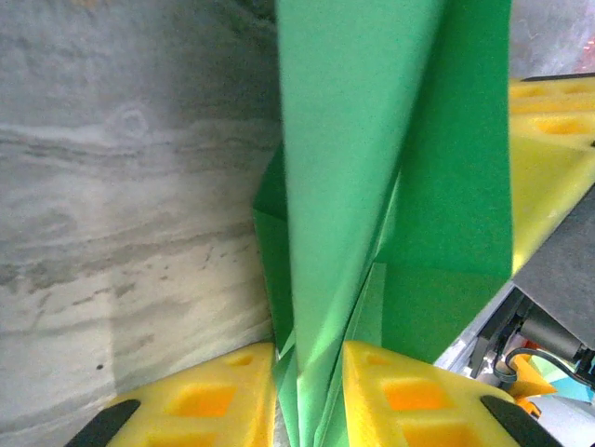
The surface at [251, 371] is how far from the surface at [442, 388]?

37 millimeters

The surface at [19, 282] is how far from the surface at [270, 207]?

40 millimeters

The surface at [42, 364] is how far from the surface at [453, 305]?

74 millimeters

